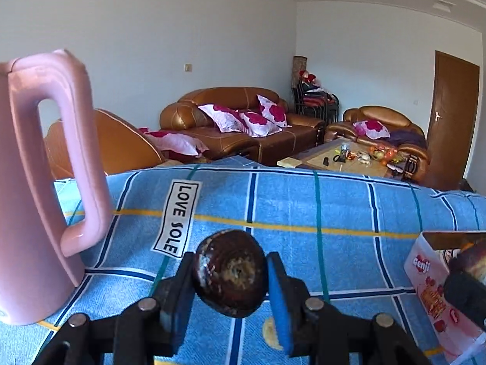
Which of the two, the blue cloth or the dark banded fruit, is further from the camera?
=> blue cloth
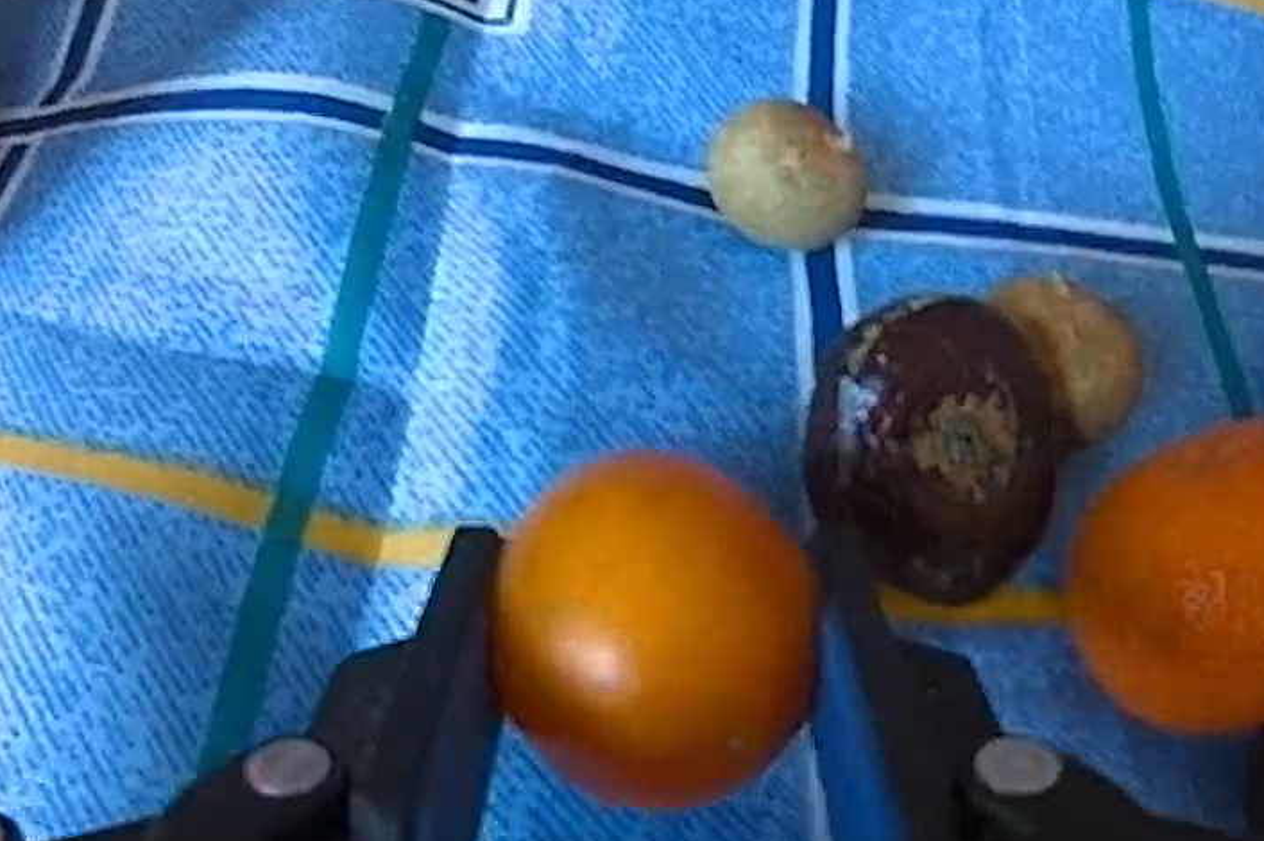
Which of the two, the orange or the dark round fruit, is further from the camera?
=> dark round fruit
